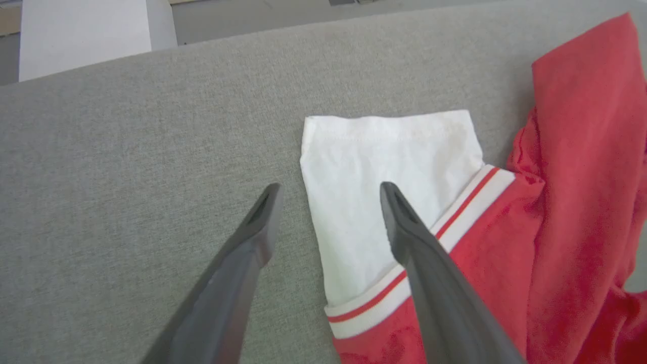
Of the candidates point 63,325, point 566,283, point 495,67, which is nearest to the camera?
point 63,325

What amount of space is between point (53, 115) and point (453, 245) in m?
0.292

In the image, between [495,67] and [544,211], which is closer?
[544,211]

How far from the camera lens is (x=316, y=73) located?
0.654ft

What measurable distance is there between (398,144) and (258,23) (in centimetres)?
61.0

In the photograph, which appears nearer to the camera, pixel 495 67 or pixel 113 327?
pixel 113 327

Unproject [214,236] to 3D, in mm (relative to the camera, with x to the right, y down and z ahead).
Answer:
(-67, 40, 156)

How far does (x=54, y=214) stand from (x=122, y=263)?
0.180 feet

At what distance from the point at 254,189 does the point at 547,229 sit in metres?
0.203

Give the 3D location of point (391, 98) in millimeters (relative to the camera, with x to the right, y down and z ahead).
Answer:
(57, -59, 199)

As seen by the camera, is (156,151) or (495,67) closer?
(156,151)

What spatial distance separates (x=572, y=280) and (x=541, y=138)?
0.339 feet

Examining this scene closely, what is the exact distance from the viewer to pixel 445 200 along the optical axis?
0.181 m

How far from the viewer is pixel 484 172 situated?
18.3 centimetres

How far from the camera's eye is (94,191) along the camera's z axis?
6.07 inches

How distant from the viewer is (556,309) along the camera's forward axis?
153 mm

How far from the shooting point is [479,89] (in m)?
0.214

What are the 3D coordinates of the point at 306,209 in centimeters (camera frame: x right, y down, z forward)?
(-0.9, 2.4, 16.7)

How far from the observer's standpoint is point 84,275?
5.57 inches

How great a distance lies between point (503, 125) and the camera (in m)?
0.207

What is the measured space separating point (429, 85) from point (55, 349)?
310 millimetres

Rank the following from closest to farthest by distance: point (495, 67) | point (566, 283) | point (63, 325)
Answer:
1. point (63, 325)
2. point (566, 283)
3. point (495, 67)

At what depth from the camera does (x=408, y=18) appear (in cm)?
23.1
